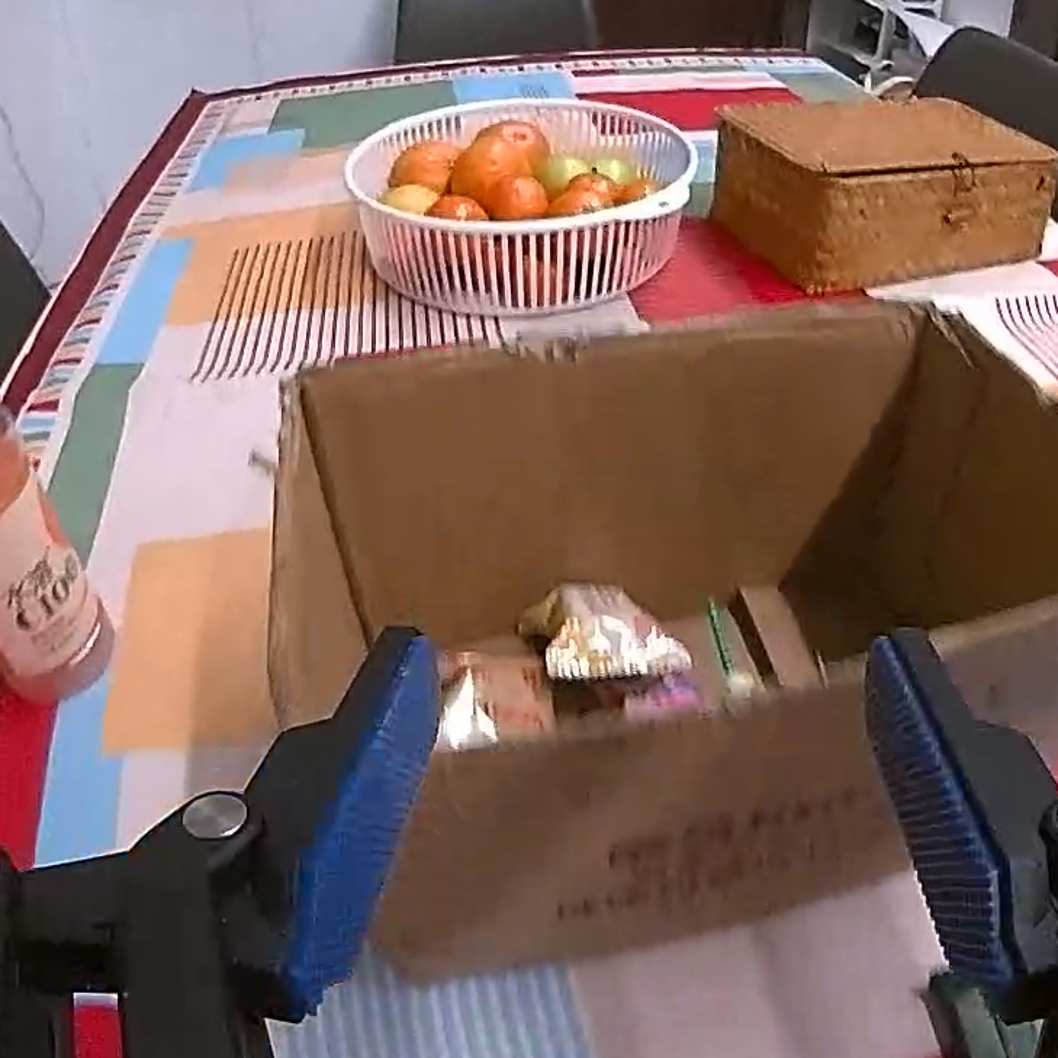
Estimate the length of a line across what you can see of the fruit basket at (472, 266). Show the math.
Real size ≈ 21.1 cm
Edge pixels: (357, 208), (684, 208)
Apparent size = 684 − 357 = 327 px
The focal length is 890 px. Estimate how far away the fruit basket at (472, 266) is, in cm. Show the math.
Distance = focal length × real size / apparent size = 890 × 21.1 / 327 = 57.4 cm
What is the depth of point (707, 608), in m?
0.374
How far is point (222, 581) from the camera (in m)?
0.382
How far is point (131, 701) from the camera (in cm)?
32.3
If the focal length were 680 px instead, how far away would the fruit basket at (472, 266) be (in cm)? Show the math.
Distance = focal length × real size / apparent size = 680 × 21.1 / 327 = 43.9 cm
